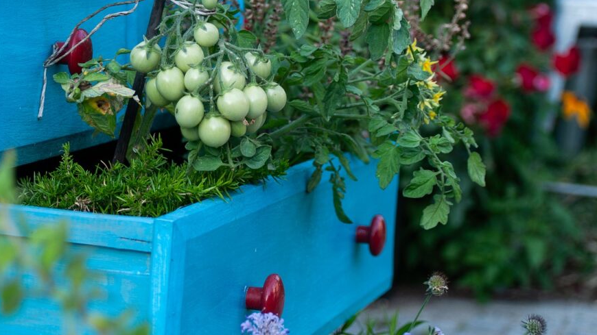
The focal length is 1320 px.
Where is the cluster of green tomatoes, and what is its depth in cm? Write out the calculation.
Pixel: (209, 84)
Edges: (130, 53), (279, 111)
Apparent size = √((279 - 130)² + (111 - 53)²) = 160 px
Actual size ≈ 14.6 cm
Distance = focal length × actual size / apparent size = 1320 × 14.6 / 160 = 120.5 cm
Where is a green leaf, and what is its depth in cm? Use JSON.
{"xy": [296, 7], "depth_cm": 125.8}
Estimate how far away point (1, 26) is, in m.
1.231
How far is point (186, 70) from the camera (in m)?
1.208
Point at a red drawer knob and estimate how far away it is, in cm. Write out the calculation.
Pixel: (76, 53)
Edges: (68, 69), (83, 29)
Apparent size = √((83 - 68)² + (69 - 29)²) = 43 px
Actual size ≈ 4.2 cm
Distance = focal length × actual size / apparent size = 1320 × 4.2 / 43 = 128.9 cm
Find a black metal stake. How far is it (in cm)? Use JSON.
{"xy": [149, 35], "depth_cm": 131.0}
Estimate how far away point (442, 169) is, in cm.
130.5
